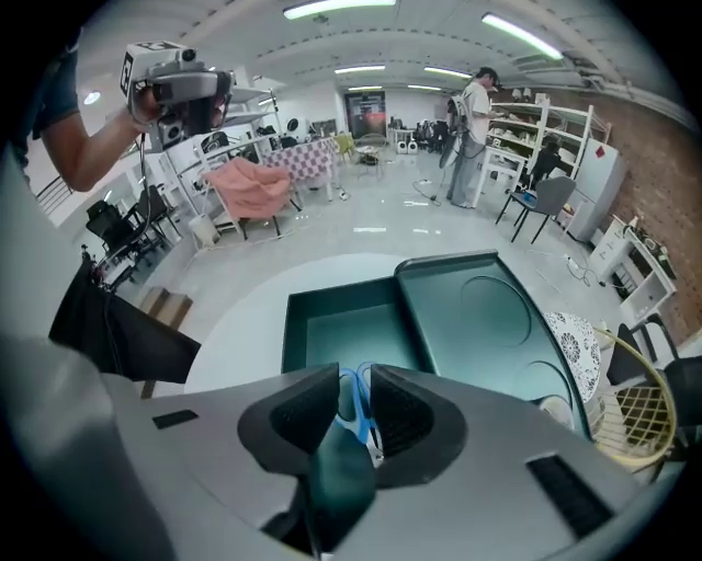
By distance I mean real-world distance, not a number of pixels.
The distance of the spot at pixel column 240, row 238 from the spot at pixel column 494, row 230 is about 3.15 m.
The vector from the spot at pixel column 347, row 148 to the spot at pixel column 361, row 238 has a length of 3.72 m.
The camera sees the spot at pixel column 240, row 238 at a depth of 1.87 m.
